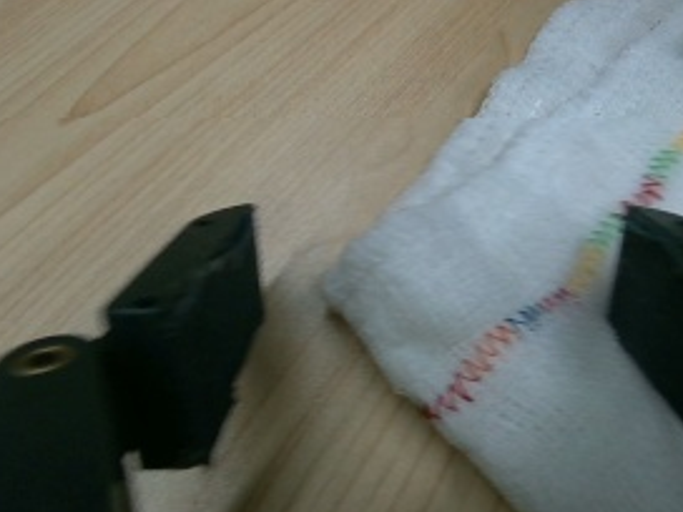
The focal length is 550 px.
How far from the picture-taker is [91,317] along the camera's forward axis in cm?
10.8

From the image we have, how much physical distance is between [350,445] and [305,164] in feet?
0.19

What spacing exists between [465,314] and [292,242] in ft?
0.14

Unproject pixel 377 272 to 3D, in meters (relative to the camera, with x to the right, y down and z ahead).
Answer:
(0.006, 0.003, 0.089)

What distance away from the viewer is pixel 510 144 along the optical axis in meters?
0.10

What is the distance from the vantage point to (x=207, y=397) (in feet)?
0.24

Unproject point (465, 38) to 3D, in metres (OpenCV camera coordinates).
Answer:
(0.031, -0.054, 0.134)

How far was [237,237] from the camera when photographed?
0.277ft

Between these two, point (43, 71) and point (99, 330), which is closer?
point (99, 330)

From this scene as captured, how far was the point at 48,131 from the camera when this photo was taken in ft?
0.42

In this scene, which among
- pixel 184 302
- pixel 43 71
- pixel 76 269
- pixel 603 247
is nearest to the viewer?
pixel 184 302

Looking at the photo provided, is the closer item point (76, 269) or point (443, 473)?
point (443, 473)

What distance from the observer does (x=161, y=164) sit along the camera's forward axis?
122 millimetres

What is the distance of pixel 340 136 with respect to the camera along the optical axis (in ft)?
0.40

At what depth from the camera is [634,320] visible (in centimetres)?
8.1

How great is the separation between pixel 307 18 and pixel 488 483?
0.12 meters

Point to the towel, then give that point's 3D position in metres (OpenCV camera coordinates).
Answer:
[546,209], at (0.037, -0.008, 0.095)

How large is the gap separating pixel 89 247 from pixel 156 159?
2.3cm
